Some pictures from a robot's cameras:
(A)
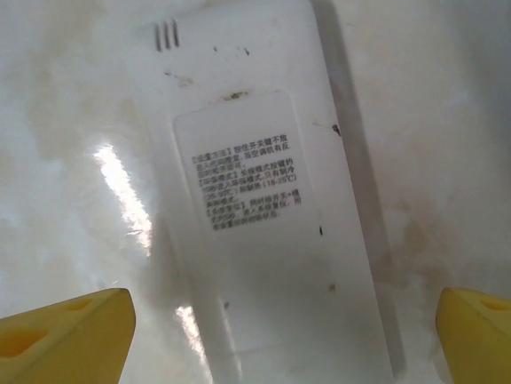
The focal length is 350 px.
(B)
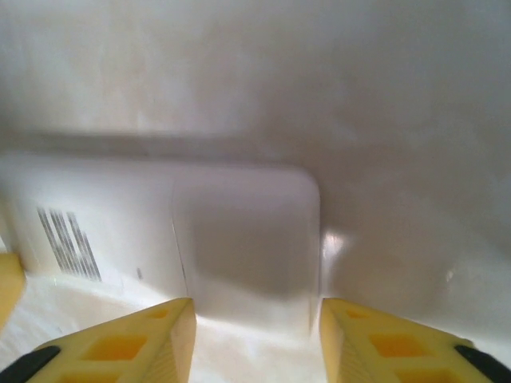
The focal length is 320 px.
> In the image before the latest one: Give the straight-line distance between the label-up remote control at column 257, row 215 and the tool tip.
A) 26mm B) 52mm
A
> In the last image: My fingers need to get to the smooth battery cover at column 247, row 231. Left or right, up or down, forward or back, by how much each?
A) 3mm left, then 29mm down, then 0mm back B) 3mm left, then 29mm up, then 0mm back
B
